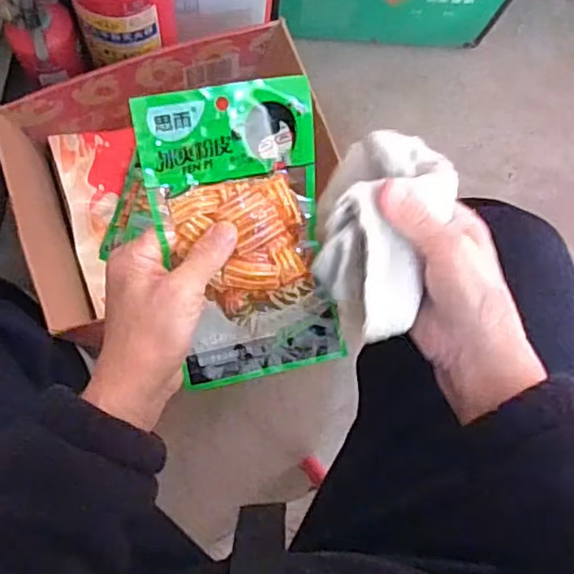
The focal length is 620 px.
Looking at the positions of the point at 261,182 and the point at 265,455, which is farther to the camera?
the point at 265,455

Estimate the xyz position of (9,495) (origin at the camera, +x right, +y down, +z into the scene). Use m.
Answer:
(-0.140, 0.105, 0.312)

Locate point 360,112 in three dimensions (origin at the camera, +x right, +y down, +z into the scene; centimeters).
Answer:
(11.9, -28.5, 99.8)

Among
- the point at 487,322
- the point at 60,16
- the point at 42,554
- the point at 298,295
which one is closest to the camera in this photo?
the point at 42,554

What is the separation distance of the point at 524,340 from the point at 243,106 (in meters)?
0.201

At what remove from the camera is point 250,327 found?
38.3cm

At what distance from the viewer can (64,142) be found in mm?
828

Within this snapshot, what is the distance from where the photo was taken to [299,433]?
915mm

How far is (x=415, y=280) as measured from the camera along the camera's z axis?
367 mm

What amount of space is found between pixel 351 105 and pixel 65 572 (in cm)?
87.1

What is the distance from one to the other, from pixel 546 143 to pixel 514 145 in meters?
0.049

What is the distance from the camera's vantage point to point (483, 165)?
3.223 ft

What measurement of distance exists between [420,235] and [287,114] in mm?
101

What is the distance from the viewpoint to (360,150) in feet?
1.268

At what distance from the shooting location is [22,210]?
2.332 ft

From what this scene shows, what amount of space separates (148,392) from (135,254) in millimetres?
76

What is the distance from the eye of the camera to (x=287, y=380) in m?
0.920

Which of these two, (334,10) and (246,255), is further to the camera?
(334,10)

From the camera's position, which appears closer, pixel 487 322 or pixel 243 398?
pixel 487 322

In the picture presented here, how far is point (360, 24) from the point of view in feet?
3.215

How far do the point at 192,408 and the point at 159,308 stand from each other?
0.597m

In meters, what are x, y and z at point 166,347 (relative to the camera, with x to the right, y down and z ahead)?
(-0.065, 0.032, 0.331)

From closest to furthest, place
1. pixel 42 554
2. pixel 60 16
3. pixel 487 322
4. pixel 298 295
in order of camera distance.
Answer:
pixel 42 554 < pixel 487 322 < pixel 298 295 < pixel 60 16
